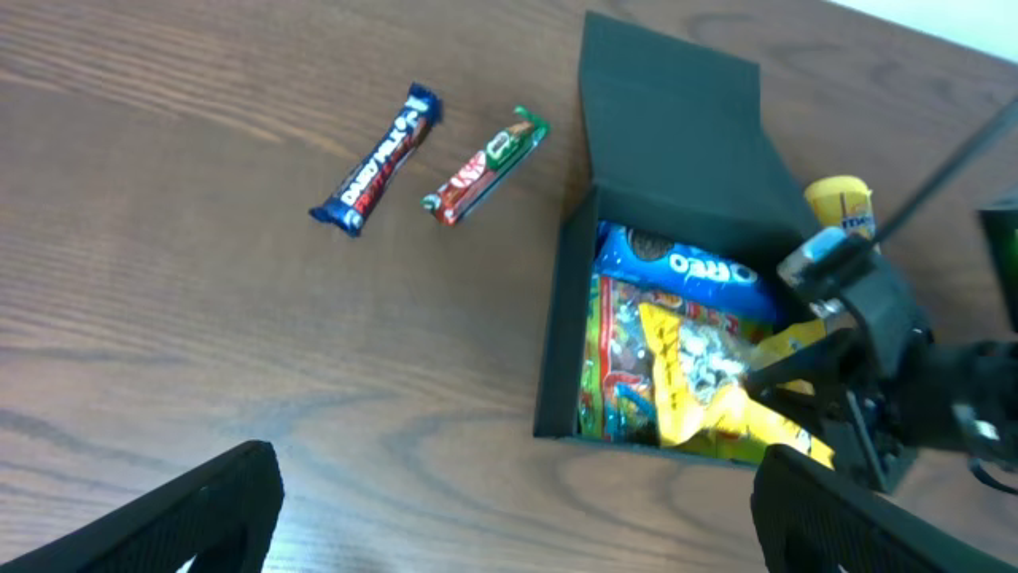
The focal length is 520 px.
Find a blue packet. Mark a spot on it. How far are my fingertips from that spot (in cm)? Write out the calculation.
Where the fingertips would meet: at (507, 470), depth ≈ 9.5 cm
Blue packet: at (641, 260), depth ≈ 40.4 cm
Forward = object depth − fingertip depth = 40.4 − 9.5 = 30.9 cm
Right of the fingertips ≈ 10.2 cm
Down from the fingertips ≈ -5.5 cm
Straight-line distance = √(forward² + right² + down²) = √(30.9² + 10.2² + (-5.5)²) = 33.0 cm
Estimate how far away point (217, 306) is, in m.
0.37
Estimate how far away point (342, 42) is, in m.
0.45
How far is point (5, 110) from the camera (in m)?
0.37
